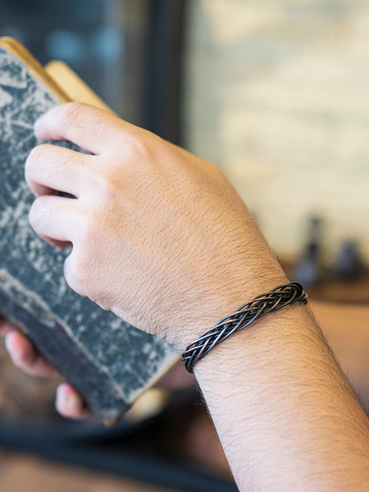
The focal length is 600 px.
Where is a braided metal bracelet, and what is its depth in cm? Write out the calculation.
Location: (243, 320)
Opposite edges: (182, 357), (300, 284)
Apparent size = √((300 − 182)² + (357 − 284)²) = 139 px
Actual size ≈ 6.3 cm
Distance = focal length × actual size ÷ apparent size = 600 × 6.3 ÷ 139 = 27.2 cm
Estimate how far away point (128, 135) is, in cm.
28.6
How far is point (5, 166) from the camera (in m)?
0.332
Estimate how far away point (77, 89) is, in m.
0.380
